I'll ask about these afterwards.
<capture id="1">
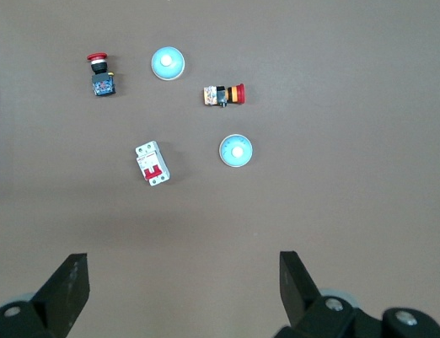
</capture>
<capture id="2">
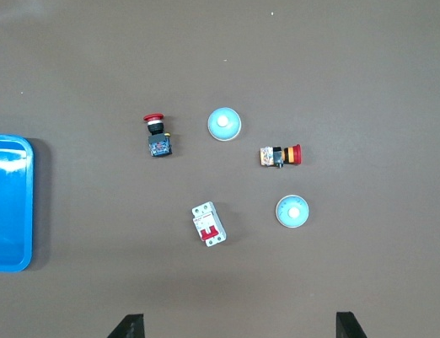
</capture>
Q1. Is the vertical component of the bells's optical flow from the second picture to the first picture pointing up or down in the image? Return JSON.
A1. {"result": "up"}

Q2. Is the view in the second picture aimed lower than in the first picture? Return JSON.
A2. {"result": "no"}

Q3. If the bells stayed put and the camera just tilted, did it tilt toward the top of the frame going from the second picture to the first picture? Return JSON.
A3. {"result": "no"}

